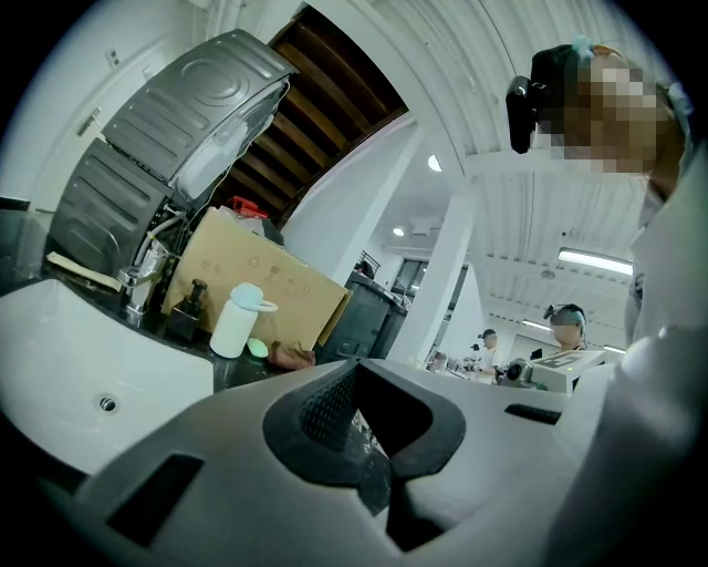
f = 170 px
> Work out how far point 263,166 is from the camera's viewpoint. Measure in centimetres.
163.5
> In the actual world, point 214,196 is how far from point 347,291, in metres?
2.424
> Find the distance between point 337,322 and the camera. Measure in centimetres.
108.5
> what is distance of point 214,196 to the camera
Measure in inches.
66.7
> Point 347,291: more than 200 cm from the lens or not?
no
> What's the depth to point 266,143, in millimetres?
1387
